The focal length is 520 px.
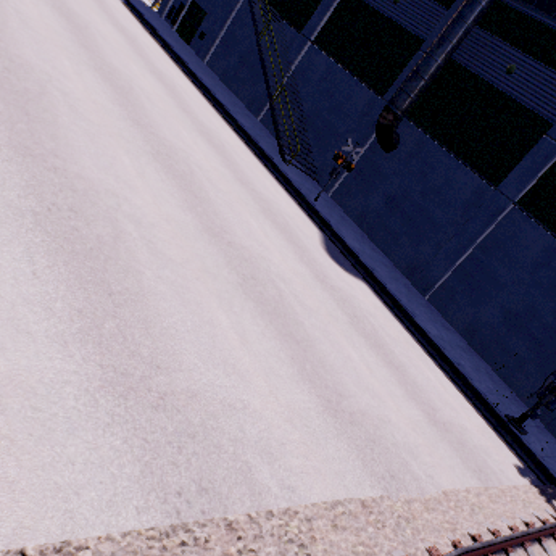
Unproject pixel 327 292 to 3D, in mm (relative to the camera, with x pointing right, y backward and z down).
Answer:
(1350, -13554, 458)

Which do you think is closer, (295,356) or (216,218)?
(295,356)

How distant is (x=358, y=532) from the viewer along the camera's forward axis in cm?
568

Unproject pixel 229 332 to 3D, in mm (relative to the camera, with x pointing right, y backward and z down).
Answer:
(-727, -8106, 904)

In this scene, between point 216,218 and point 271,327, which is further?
point 216,218

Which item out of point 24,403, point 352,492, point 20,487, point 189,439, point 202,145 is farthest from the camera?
point 202,145

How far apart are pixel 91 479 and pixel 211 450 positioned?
1.51m

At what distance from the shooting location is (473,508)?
8.21m

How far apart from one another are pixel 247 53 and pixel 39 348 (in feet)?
106

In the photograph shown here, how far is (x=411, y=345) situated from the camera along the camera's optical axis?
582 inches

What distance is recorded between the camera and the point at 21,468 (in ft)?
13.1

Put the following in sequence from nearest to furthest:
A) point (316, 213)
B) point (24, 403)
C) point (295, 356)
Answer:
point (24, 403), point (295, 356), point (316, 213)

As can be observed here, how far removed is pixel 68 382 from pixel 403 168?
69.8ft

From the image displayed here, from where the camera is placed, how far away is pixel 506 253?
64.2ft

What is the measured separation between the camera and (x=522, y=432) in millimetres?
13582

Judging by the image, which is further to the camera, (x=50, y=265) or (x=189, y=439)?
(x=50, y=265)

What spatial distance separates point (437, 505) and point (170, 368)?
475 centimetres

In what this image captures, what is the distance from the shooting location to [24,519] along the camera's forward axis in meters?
3.65

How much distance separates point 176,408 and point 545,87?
20585 millimetres

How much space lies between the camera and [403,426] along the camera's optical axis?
9.45m

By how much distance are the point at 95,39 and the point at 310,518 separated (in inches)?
763

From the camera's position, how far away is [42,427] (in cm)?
445

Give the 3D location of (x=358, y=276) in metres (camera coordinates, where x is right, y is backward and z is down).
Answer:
(2.79, -17.60, 0.05)
